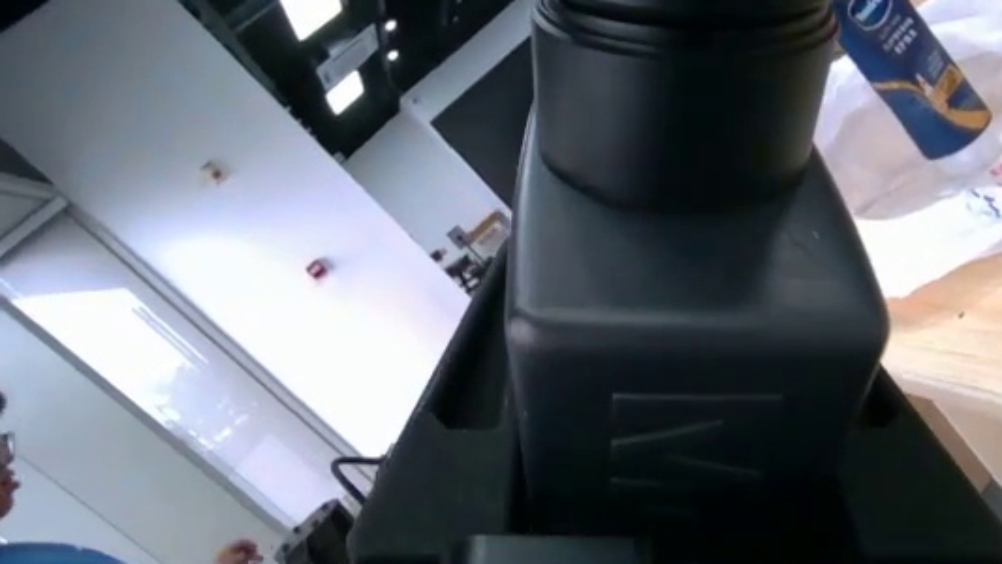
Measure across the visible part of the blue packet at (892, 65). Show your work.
True size ≈ 6.4 cm
Endpoints: (870, 82), (933, 35)
Size in the image = √((933 - 870)² + (82 - 35)²) = 79 px
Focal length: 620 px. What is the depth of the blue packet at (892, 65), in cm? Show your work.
Depth = focal length · true size / size in the image = 620 · 6.4 / 79 = 50.2 cm
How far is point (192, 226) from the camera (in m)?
3.524
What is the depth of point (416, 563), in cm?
6.5
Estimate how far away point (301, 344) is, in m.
3.797
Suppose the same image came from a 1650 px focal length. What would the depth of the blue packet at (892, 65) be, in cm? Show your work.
Depth = focal length · true size / size in the image = 1650 · 6.4 / 79 = 133.7 cm
